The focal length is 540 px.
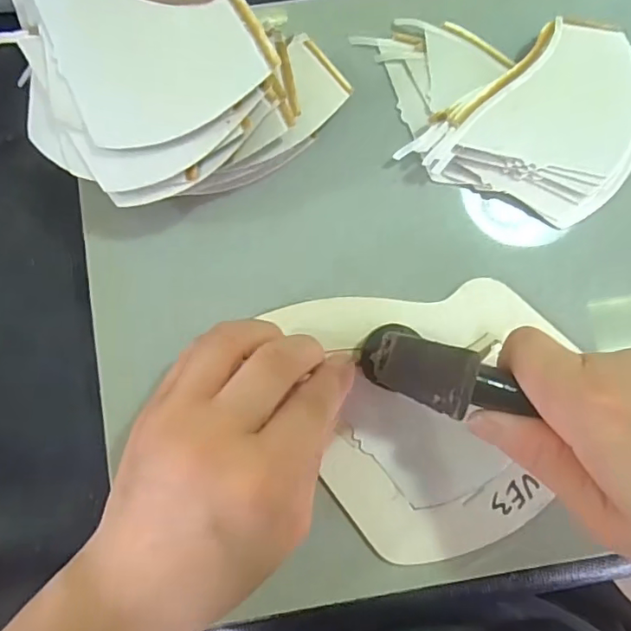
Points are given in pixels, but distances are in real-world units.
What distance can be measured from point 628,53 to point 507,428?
201 mm

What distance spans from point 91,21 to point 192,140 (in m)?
0.06

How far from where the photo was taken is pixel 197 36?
0.21m

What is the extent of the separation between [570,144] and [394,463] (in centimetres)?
16.9

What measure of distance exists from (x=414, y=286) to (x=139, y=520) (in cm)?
15.5

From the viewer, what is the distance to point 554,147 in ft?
0.82

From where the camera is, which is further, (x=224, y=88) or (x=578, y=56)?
(x=578, y=56)

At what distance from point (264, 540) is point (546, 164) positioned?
0.20m

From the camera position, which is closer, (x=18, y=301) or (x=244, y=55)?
(x=244, y=55)

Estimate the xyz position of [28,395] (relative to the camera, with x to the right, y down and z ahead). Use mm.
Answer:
(-144, 40, 268)

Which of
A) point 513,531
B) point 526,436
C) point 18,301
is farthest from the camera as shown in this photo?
point 18,301

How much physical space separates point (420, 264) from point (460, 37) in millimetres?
117

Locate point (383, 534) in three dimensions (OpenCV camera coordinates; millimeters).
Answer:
(30, 97, 244)

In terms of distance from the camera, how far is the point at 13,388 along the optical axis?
267mm

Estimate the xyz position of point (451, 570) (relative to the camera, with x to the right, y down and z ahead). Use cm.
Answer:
(6.1, 11.4, 24.7)

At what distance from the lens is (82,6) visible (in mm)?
209

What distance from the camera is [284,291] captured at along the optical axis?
0.26 metres

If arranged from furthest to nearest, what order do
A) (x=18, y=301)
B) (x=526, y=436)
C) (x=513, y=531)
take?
1. (x=18, y=301)
2. (x=513, y=531)
3. (x=526, y=436)

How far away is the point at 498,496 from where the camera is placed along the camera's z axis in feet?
0.81

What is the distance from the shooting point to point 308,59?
0.25m

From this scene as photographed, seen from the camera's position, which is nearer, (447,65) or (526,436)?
(526,436)

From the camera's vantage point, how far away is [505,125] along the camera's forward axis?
24.9 cm

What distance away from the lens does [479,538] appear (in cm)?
24.6
